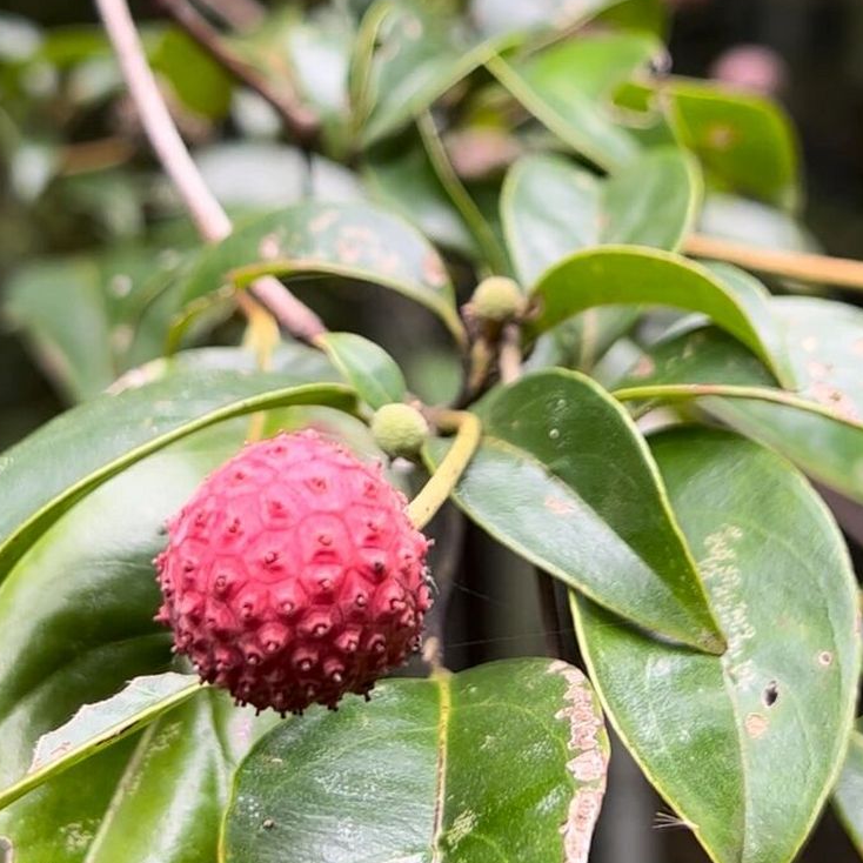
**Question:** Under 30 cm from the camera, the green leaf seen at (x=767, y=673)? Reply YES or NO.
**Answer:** YES

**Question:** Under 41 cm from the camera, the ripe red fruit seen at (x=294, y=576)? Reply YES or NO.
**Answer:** YES

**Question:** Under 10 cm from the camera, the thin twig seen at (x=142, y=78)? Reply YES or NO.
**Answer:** NO

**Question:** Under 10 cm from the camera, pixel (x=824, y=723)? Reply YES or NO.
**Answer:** NO

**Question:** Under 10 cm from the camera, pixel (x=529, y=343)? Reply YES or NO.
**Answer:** NO

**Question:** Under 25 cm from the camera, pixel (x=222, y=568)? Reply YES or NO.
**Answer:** YES

